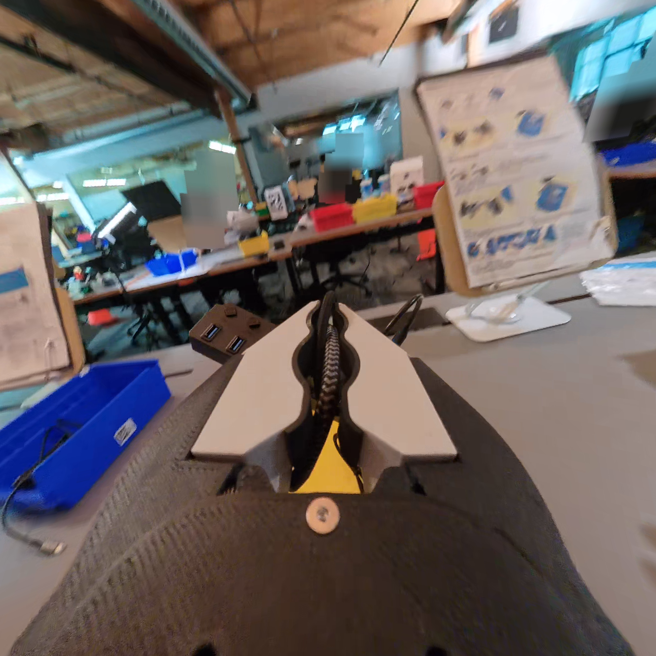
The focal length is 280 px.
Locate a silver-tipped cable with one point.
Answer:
(46, 547)

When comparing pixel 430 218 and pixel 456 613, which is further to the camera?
pixel 430 218

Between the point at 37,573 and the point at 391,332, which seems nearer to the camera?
the point at 37,573

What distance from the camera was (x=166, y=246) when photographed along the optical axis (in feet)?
6.111

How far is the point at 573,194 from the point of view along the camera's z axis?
534 mm

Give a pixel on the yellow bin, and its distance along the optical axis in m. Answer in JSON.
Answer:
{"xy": [330, 472], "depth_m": 0.426}

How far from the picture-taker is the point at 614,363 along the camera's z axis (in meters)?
0.496

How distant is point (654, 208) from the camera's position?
7.342 feet

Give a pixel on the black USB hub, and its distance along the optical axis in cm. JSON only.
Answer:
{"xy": [227, 331], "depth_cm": 16.0}

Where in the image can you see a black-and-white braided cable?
(330, 369)

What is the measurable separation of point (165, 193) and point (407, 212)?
1.491 meters

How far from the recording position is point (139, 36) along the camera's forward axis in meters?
3.150

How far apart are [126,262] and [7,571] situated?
10.525 feet

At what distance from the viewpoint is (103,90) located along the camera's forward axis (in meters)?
4.856

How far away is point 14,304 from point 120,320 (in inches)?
133.96

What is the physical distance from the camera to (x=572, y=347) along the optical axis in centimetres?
55.1

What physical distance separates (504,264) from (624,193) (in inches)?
104.65

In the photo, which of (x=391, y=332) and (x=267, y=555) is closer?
(x=267, y=555)

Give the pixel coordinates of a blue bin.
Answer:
(78, 419)

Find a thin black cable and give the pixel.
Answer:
(411, 320)

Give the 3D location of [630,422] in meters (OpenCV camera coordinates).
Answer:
(0.439, 0.137, 0.399)

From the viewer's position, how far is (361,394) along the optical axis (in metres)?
0.080

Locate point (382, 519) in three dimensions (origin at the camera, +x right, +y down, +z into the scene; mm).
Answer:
(10, 35, 50)
